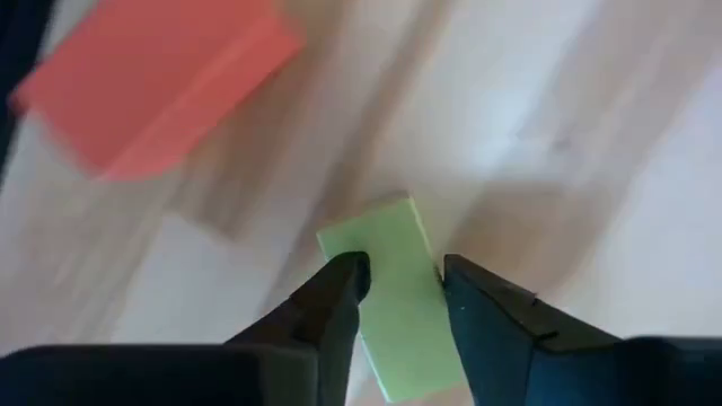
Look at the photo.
For the fingers to line up with the green block located at <410, 345>, the hand should shift 0.3 cm to the right.
For the fingers to line up with the orange block located at <159, 62>, the hand should shift 5.3 cm to the left.
The end-effector-frame vertical offset from the gripper line to the green block located at <410, 345> comes out to 2.1 cm down.
